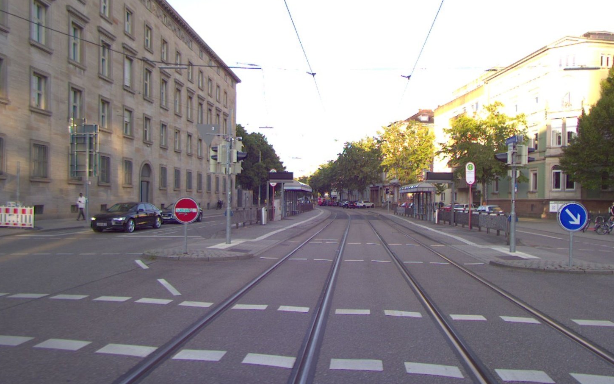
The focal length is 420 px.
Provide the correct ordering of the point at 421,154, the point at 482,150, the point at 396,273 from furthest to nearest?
1. the point at 421,154
2. the point at 482,150
3. the point at 396,273

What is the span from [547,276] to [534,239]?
949 centimetres

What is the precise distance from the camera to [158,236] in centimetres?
1653

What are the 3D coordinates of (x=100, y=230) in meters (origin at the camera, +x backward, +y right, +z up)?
(-19.78, -9.74, -1.76)

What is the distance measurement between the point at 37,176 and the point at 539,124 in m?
42.9

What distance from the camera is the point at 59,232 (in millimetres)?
18910

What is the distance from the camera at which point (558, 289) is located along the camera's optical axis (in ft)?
23.7

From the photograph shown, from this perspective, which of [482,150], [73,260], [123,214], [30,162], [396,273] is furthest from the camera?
[482,150]

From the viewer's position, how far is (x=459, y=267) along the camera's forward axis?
31.5 ft

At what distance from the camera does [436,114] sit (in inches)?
2547

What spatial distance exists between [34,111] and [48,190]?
4.76 m

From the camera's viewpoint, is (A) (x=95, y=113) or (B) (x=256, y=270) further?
(A) (x=95, y=113)

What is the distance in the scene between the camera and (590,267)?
8936mm

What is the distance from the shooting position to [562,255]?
37.3 feet

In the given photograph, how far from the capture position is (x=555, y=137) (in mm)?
45030

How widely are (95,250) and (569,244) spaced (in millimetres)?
15952

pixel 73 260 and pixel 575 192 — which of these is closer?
pixel 73 260

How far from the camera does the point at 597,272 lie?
28.3 feet

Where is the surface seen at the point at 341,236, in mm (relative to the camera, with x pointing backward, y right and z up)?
(-18129, 1504, -1853)

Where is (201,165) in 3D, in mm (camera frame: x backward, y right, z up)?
(-53900, -13504, 3328)

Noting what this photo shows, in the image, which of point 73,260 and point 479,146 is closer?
point 73,260

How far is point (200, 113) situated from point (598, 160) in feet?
140

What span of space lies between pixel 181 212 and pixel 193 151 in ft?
138
